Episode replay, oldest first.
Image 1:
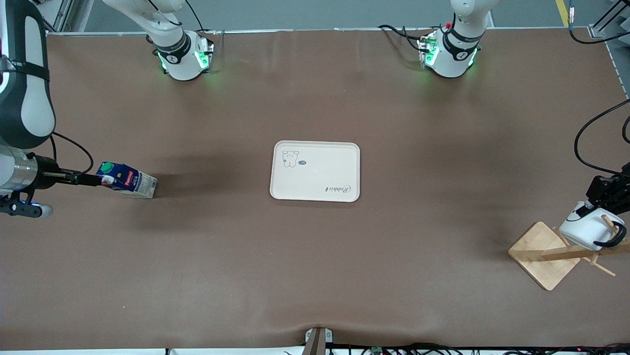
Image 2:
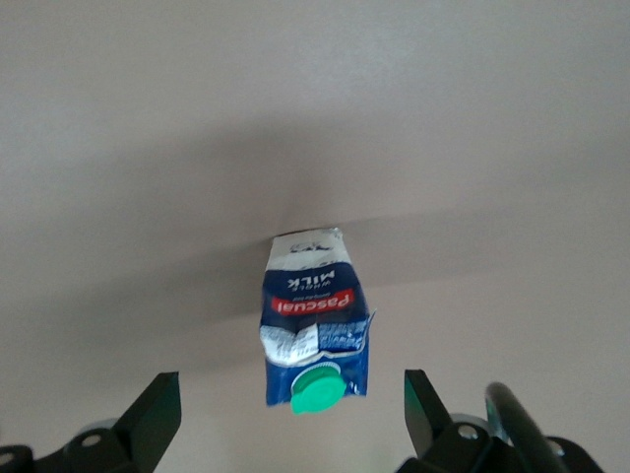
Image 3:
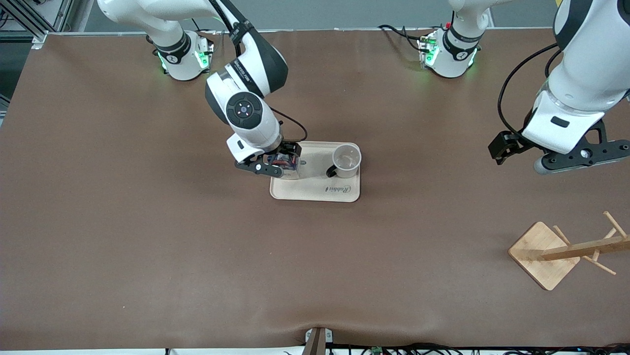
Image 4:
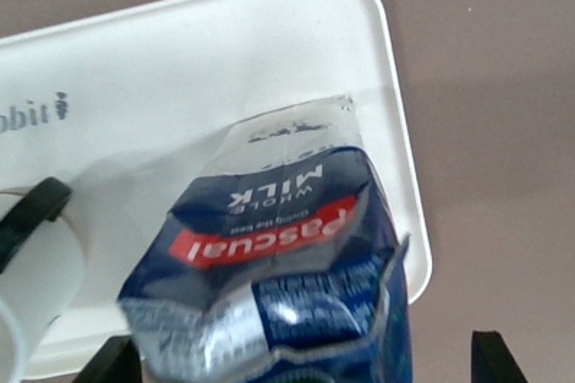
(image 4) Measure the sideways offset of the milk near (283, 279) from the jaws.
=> 0.3 cm left, approximately.
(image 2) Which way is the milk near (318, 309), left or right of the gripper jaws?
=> That's right.
